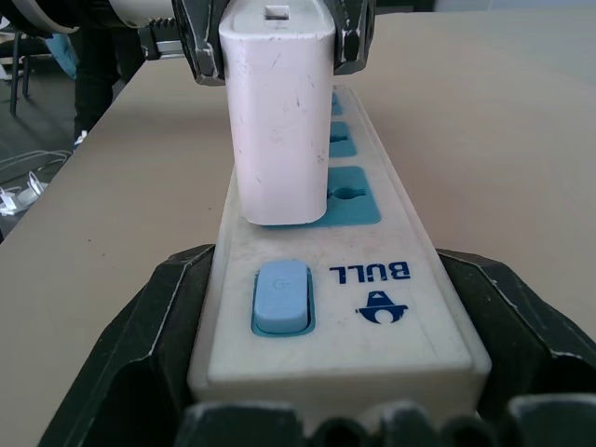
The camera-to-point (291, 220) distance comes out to 89 mm.
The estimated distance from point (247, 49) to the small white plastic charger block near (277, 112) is 13 mm.
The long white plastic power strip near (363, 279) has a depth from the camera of 79 mm.
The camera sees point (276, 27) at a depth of 69 mm.
